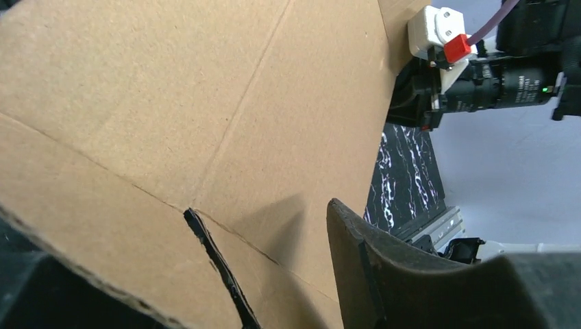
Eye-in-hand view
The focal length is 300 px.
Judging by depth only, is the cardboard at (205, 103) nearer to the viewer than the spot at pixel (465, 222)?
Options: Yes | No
Yes
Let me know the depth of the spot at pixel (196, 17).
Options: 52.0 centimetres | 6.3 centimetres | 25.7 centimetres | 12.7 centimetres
12.7 centimetres
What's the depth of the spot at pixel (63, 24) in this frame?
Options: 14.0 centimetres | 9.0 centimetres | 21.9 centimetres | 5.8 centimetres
9.0 centimetres
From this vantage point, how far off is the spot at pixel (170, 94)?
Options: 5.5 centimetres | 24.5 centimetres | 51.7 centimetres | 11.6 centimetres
11.6 centimetres
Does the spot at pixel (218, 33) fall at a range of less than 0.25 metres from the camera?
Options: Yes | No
Yes
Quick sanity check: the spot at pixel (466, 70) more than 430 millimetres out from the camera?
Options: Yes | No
No
